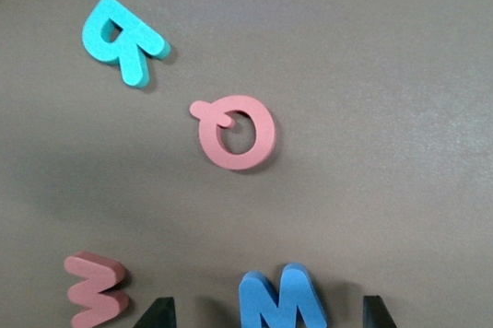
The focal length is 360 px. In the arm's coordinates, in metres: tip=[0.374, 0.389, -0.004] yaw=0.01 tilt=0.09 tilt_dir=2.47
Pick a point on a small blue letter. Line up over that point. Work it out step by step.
Small blue letter: at (136, 40)
Going straight down, the gripper lands at: (269, 305)
Gap right in the picture ~ -0.053 m
Gap up in the picture ~ 0.119 m
Picture right, in the arm's axes = (cos(yaw), sin(yaw)) = (cos(0.01), sin(0.01)) = (1.000, 0.010)
Picture up, in the arm's axes = (-sin(yaw), cos(yaw)) = (-0.010, 1.000)
Move = gap right * picture right + gap up * picture up = -0.053 * (1.000, 0.010) + 0.119 * (-0.010, 1.000) = (-0.054, 0.118) m
Target = tip + move = (0.374, 0.389) + (-0.054, 0.118) = (0.320, 0.507) m
Length of the move = sqrt((-0.054)**2 + 0.118**2) = 0.130 m
Lined up to begin with (within 0.02 m)? 0.130 >= 0.02, so no
